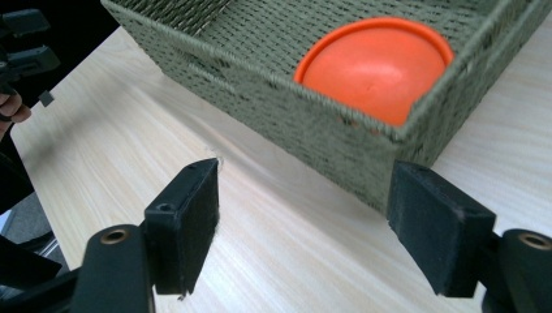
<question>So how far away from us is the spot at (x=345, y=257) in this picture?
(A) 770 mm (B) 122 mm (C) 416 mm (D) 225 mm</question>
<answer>D</answer>
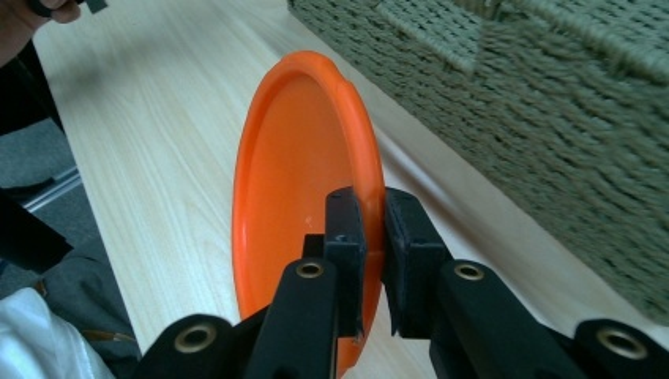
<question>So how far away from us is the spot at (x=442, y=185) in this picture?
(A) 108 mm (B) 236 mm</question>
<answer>B</answer>
